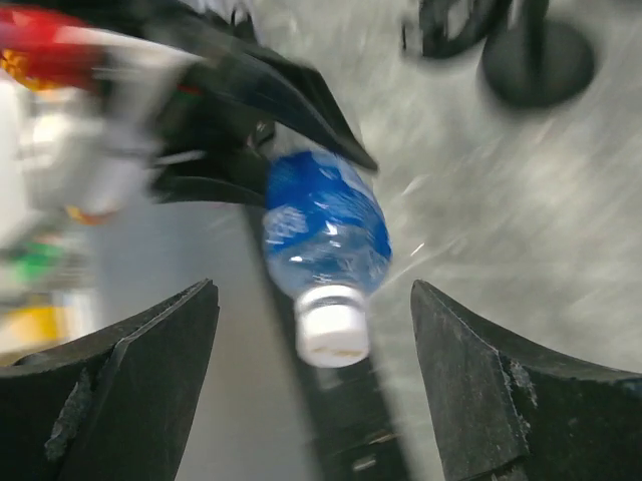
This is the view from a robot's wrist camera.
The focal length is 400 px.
What depth does the camera see the whitish cap @ (330, 332) at? A rough figure will do.
6 inches.

